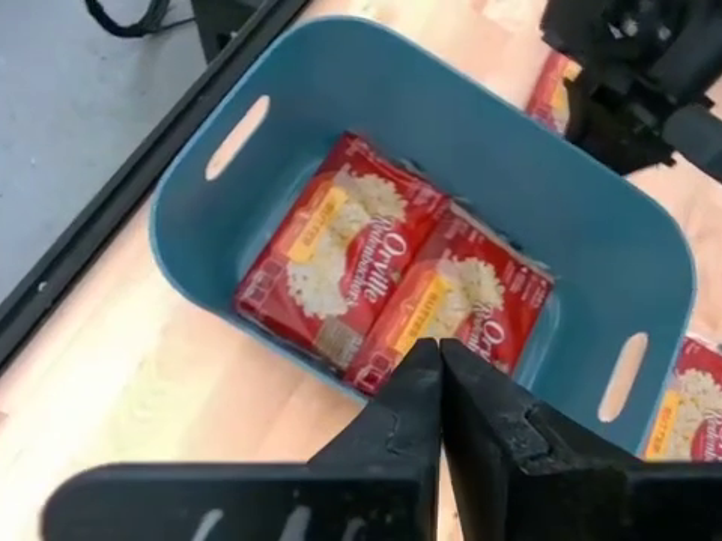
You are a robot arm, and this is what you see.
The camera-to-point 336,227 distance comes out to 34.2 centimeters.
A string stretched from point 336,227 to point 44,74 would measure 122.7 centimeters.
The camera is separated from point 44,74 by 121.7 centimeters.
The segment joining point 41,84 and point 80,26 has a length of 18.4 centimeters.
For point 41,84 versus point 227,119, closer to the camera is point 227,119.
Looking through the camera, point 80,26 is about 125.8 centimeters away.
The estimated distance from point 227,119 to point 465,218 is 18.0 centimeters.
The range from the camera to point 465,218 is 35.8 centimeters.
